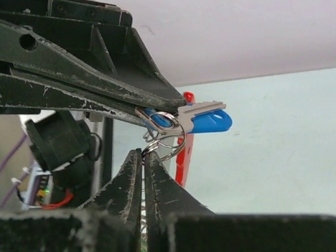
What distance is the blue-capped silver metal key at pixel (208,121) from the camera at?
143 mm

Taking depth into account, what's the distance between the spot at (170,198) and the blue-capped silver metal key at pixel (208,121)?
63 mm

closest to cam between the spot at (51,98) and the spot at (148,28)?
the spot at (51,98)

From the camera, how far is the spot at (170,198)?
87 mm

